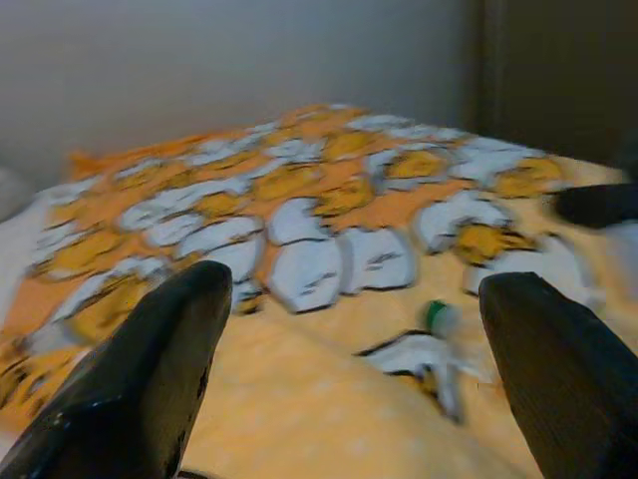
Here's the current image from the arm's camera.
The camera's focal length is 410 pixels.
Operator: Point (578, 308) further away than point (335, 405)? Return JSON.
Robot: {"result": false}
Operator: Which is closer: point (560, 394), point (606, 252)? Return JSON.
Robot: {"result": "point (560, 394)"}
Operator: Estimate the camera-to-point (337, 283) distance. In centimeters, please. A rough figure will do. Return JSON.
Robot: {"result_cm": 44}
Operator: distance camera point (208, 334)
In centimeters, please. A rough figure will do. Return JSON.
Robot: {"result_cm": 9}
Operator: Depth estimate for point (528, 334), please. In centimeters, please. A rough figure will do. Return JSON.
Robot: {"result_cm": 8}
